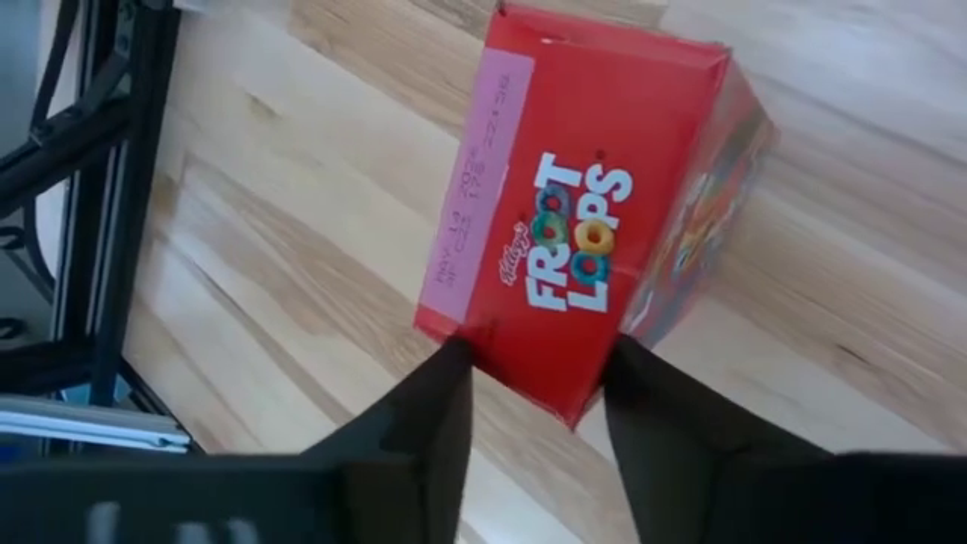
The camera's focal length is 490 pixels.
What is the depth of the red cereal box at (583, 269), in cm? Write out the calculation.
Physical size ≈ 6.6 cm
Endpoints: (548, 408), (644, 32)
Size in the image = √((644 - 548)² + (408 - 32)²) = 388 px
Distance = focal length · physical size / size in the image = 490 · 6.6 / 388 = 8.3 cm
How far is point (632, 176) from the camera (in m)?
0.08
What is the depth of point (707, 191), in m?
0.10
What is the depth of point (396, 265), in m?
0.24
